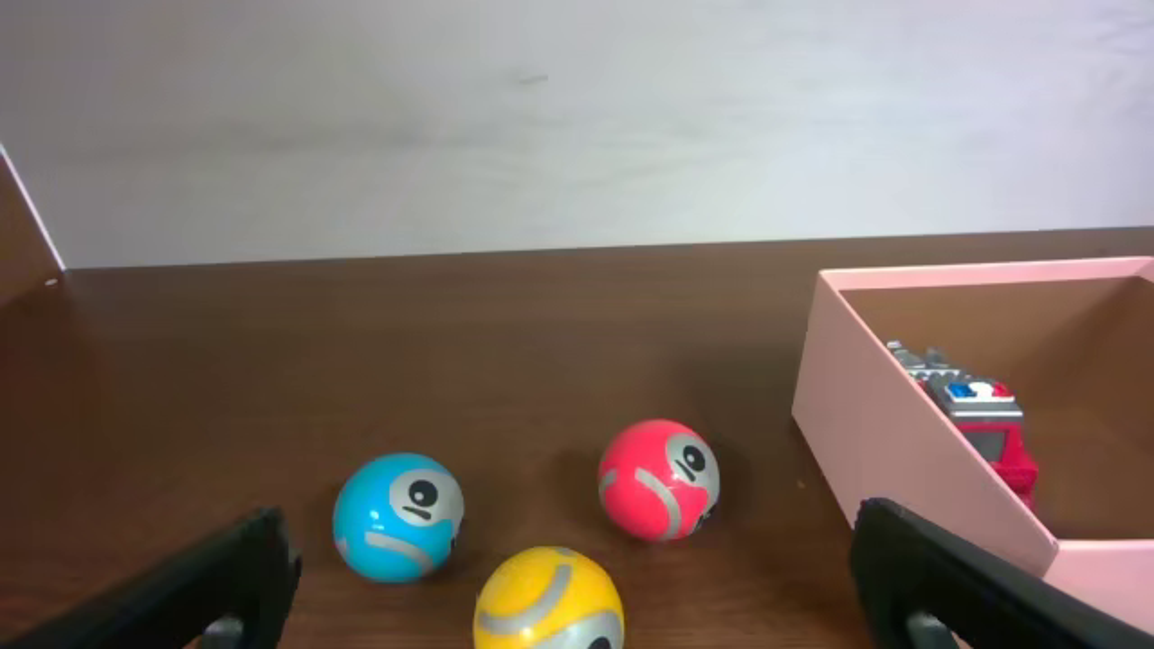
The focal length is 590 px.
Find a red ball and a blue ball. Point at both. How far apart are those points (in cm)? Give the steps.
Red ball: at (659, 475), depth ~ 26.8 cm
Blue ball: at (399, 512), depth ~ 25.1 cm
Gap across the image ~ 11.4 cm
Depth gap = 26.8 - 25.1 = 1.7 cm
Distance = sqrt(gap across the image**2 + depth gap**2) = sqrt(11.4**2 + 1.7**2) = 11.5 cm
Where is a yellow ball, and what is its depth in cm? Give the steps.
Pixel: (547, 603)
Opposite edges: (478, 598), (619, 598)
Size in the image = 619 - 478 = 141 px
True size ~ 5.3 cm
Depth = focal length * true size / size in the image = 590 * 5.3 / 141 = 22.2 cm
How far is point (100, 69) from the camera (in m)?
0.530
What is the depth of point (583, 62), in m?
0.533
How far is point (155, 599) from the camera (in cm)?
6.5
